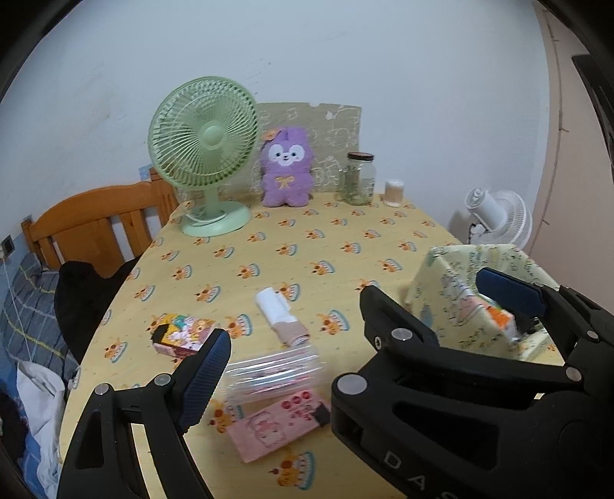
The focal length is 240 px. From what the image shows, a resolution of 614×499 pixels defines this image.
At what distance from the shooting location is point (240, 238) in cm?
45.4

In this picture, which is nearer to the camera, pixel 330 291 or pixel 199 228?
pixel 330 291

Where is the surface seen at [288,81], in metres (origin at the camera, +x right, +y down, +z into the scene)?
(-0.059, -0.506, 0.490)

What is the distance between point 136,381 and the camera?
19.0cm

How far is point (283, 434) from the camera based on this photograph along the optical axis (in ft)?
0.532

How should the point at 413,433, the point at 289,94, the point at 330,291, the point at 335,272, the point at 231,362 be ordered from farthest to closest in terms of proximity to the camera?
the point at 289,94, the point at 335,272, the point at 330,291, the point at 231,362, the point at 413,433

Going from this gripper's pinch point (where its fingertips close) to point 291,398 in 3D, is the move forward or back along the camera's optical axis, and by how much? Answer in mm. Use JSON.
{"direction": "forward", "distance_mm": 63}

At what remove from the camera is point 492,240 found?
641 millimetres

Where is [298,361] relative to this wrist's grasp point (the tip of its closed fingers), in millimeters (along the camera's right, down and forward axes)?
(-10, 54, 85)

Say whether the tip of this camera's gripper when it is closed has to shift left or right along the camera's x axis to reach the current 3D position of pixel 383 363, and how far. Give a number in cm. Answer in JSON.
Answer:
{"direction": "right", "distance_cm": 2.3}

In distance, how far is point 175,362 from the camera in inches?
8.76

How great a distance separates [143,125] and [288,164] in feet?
1.539

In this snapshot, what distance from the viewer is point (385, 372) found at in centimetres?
6.2

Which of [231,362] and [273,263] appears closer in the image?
[231,362]

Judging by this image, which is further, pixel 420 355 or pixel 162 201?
pixel 162 201

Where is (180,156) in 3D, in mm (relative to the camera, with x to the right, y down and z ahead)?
(-215, -188, 320)

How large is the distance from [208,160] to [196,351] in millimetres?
310

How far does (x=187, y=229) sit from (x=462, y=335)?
530mm

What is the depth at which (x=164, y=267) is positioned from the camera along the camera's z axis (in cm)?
36.7

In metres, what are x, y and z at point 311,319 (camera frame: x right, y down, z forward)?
(0.002, 0.063, 0.287)

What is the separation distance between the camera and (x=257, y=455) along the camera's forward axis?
146 millimetres

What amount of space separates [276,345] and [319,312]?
0.239 feet

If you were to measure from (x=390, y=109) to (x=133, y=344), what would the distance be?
816 mm

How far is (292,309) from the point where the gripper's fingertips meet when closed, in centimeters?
17.3

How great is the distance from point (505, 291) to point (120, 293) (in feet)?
1.589

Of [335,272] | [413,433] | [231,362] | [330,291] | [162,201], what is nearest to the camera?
[413,433]

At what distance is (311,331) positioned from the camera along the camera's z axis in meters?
0.272
